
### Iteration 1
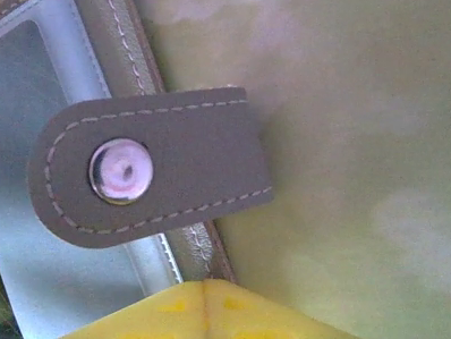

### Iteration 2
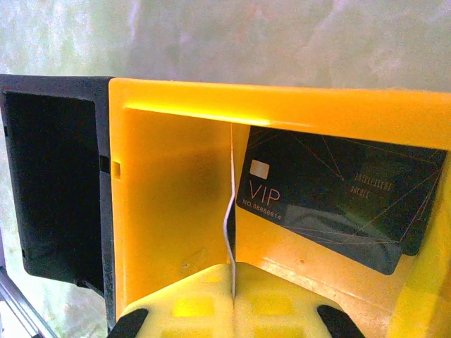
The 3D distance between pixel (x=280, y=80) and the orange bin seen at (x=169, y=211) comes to nine centimetres.
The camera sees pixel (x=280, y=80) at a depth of fifteen centimetres.
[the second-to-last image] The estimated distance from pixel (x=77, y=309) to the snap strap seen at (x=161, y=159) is six centimetres.
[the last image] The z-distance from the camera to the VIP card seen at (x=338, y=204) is thirteen centimetres.
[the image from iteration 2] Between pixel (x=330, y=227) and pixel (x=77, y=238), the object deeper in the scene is pixel (x=77, y=238).
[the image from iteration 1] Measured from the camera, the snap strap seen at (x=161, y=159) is seven centimetres away.
